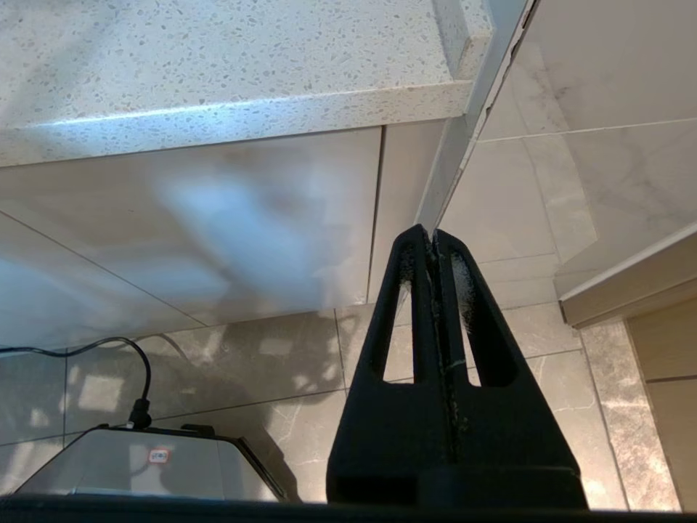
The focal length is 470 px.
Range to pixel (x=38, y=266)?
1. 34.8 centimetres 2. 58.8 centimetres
2.
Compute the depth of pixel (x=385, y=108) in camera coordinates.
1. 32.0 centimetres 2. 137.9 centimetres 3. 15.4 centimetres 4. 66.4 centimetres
1.
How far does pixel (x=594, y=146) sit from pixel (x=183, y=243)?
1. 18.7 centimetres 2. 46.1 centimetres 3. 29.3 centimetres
2.
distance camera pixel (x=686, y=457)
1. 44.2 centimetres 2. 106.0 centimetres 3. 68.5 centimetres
2.
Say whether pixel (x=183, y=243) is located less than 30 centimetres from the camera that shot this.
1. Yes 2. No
2.
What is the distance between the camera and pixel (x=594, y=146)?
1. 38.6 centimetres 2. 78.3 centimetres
1.
